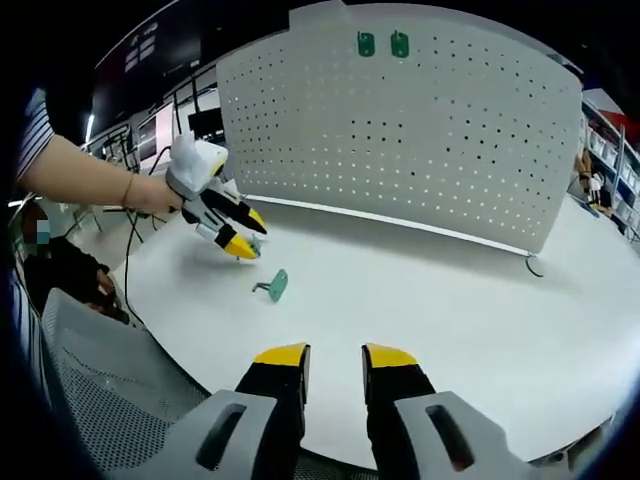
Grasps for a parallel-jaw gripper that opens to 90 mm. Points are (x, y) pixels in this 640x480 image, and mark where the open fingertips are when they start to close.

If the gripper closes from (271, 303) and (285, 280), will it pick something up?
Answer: No

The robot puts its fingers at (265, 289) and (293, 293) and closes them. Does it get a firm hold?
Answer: Yes

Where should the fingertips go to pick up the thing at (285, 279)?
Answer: [[269, 308], [289, 270]]

